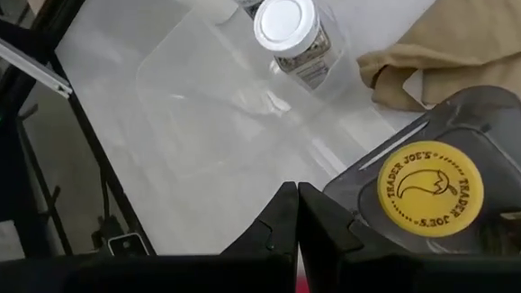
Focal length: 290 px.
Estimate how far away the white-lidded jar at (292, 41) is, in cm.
18.8
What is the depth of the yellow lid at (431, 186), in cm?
14.7
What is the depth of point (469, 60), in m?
0.22
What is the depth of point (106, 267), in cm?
3.5
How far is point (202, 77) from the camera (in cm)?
37.2
